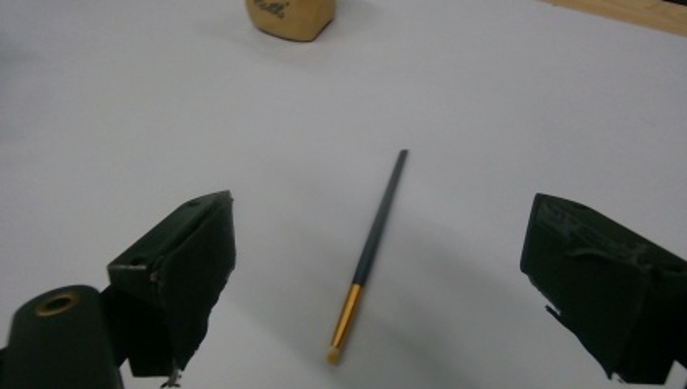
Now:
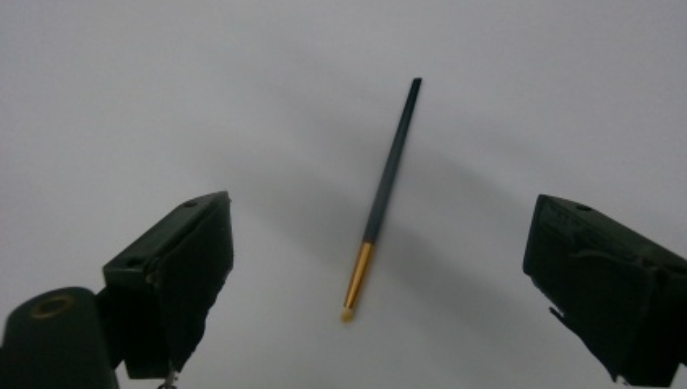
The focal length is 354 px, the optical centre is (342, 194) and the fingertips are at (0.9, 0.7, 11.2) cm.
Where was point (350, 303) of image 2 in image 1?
[338, 344]
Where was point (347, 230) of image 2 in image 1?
[337, 272]
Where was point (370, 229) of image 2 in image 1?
[360, 273]
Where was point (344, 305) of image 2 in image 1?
[331, 345]
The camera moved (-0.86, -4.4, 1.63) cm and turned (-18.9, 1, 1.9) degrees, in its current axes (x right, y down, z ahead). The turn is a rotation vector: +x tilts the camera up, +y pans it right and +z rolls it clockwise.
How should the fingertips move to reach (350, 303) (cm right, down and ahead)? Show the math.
In image 1: (338, 344)
Lens distortion: small
Corrected for the turn = (338, 344) rotated by (18.9, -1, -1.9) degrees = (335, 219)
Parallax in y = 219 - 303 = -84 px
Pixels from centre = 219 - 194 = 25 px
Depth = (focal length * move down - pixels from centre * move ahead) / parallax = (354 * (-4.4) - 25 * 1.63) / (-84) = (-1557.6 - 40.75) / (-84) = -1598.35 / (-84) = 19.0 cm
Right of the camera = (x - centre x) * depth / focal length = (350 - 342) * 19.0 / 354 = 0.4 cm
Down from the camera = (y - centre y) * depth / focal length = (303 - 194) * 19.0 / 354 = 5.9 cm
From the fingertips = (right, down, depth) - fingertips = (0.4, 5.9, 19.0) - (0.9, 0.7, 11.2) = (-0.5, 5.2, 7.8) cm
If I closed now, would that point be between the fingertips? no
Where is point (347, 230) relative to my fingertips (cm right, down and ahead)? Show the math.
In image 1: (337, 272)
Lens distortion: small
Corrected for the turn = (337, 272) rotated by (18.9, -1, -1.9) degrees = (332, 154)
Parallax in y = 154 - 230 = -76 px
Pixels from centre = 154 - 194 = -40 px
Depth = (focal length * move down - pixels from centre * move ahead) / parallax = (354 * (-4.4) - (-40) * 1.63) / (-76) = (-1557.6 - (-65.2)) / (-76) = -1492.4 / (-76) = 19.6 cm
Right of the camera = (x - centre x) * depth / focal length = (347 - 342) * 19.6 / 354 = 0.3 cm
Down from the camera = (y - centre y) * depth / focal length = (230 - 194) * 19.6 / 354 = 2.0 cm
From the fingertips = (right, down, depth) - fingertips = (0.3, 2.0, 19.6) - (0.9, 0.7, 11.2) = (-0.6, 1.3, 8.4) cm
If I closed now, would that point be between the fingertips? no
